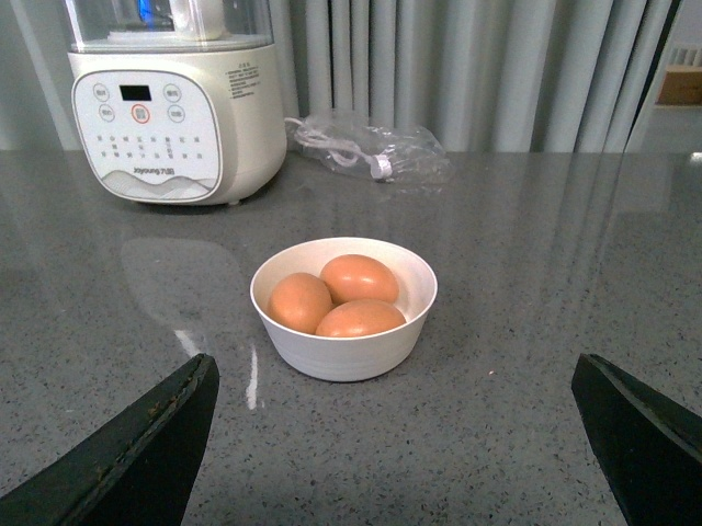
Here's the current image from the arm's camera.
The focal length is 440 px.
1. What's the camera depth reading for the white bowl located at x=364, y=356?
A: 24 cm
B: 13 cm
A
